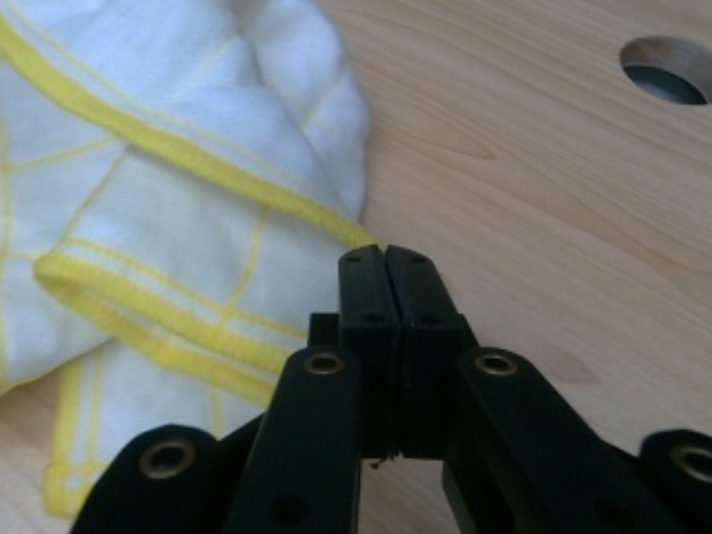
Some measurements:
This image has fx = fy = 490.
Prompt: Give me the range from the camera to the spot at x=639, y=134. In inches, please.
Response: 8.1

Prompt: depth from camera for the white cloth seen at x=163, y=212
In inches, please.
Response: 4.7

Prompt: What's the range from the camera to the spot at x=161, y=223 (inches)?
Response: 4.6

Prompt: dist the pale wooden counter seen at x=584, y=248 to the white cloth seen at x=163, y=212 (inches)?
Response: 5.6

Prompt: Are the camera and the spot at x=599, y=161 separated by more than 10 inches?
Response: nope

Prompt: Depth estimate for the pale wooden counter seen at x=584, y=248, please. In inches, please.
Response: 6.9

